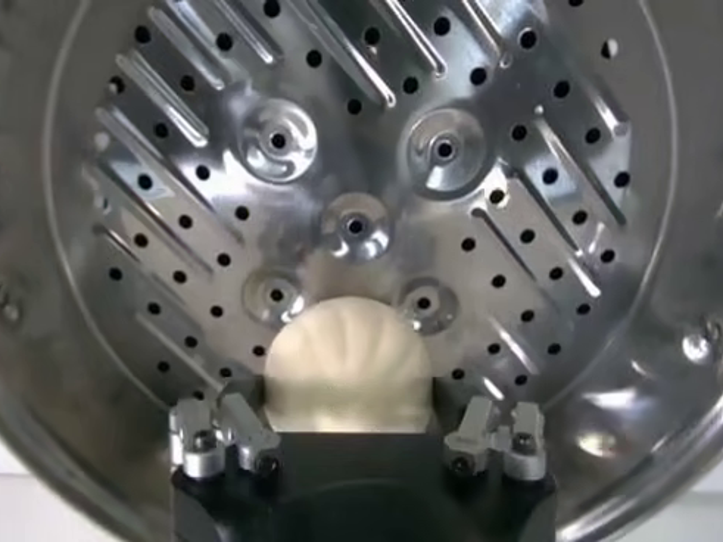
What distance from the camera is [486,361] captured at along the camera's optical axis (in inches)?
9.88

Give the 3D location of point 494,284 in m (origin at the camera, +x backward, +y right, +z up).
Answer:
(-0.239, 0.063, -0.007)

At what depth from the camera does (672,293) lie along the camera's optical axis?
222 millimetres

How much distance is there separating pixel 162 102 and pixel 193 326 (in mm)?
109

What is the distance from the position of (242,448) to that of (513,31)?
185mm

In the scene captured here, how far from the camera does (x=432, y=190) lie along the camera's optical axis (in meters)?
0.22

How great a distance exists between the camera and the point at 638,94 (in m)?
0.21

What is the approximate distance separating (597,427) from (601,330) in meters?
0.05

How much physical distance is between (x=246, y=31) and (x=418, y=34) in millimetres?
69

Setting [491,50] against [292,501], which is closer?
[292,501]

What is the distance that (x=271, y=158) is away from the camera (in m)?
0.21

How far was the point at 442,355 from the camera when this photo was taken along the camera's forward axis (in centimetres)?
24.9

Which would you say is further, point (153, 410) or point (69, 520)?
point (69, 520)

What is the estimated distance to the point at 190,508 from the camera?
0.13m

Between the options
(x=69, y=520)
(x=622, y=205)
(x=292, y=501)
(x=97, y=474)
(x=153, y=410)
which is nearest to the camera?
(x=292, y=501)

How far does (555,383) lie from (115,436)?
8.57 inches

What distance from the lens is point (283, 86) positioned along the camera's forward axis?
19.9 cm

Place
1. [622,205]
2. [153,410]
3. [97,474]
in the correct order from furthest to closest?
[153,410]
[622,205]
[97,474]

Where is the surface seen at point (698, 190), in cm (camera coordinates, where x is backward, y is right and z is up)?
(-20.6, 13.7, 3.3)

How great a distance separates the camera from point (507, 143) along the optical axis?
21.2cm

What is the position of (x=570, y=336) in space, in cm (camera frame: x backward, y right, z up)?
(-24.7, 10.3, -3.2)

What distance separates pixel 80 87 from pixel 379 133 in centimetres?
12.8

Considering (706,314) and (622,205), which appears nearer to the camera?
(706,314)
